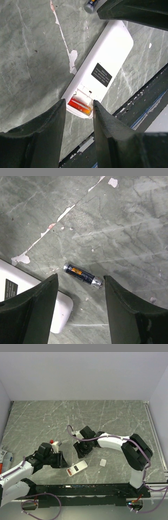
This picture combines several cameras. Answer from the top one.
How far do the arm's fingertips sit from the remote control at (104, 59)? 3in
Is the dark rectangular label at (102, 74) to the gripper's left or to its right? Right
how far in front of the tool tip is the dark rectangular label at (102, 74), along the approach 2in
